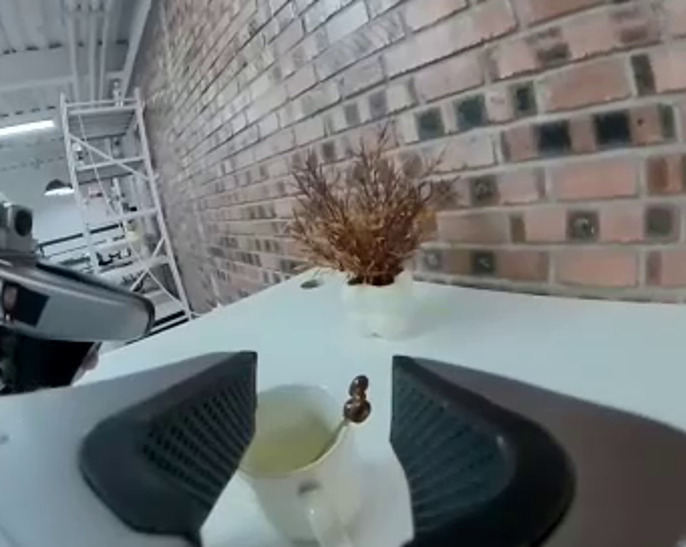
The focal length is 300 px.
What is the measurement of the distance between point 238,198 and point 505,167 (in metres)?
0.921

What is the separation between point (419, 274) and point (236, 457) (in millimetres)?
535

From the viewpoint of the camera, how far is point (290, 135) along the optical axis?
71.5 cm

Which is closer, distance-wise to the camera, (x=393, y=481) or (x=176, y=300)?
(x=393, y=481)

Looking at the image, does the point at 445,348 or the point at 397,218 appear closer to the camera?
the point at 397,218

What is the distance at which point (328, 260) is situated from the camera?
1.337 feet

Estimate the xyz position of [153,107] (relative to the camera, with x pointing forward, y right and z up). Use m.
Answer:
(1.661, -1.315, 1.100)

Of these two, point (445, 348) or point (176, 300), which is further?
point (176, 300)

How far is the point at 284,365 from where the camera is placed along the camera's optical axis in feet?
1.387

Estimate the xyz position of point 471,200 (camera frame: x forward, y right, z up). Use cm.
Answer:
(45.6, 20.7, 11.1)

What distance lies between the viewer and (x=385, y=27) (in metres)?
0.422

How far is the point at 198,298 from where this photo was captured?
6.833 feet

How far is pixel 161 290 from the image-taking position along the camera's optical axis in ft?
8.200

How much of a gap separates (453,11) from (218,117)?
3.049 feet

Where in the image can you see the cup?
(284, 461)

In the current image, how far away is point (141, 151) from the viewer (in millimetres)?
1989

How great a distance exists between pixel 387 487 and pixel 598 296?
1.222 ft

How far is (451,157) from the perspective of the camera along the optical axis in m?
0.450
